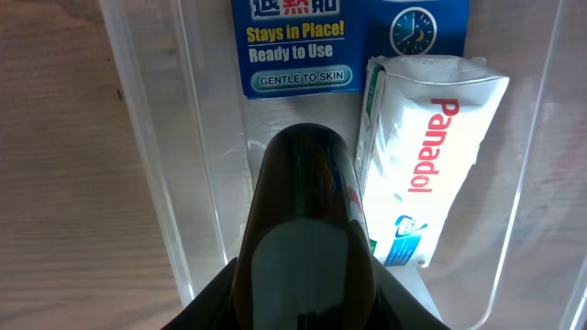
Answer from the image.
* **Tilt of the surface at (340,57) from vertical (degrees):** 89
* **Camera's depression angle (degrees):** 69
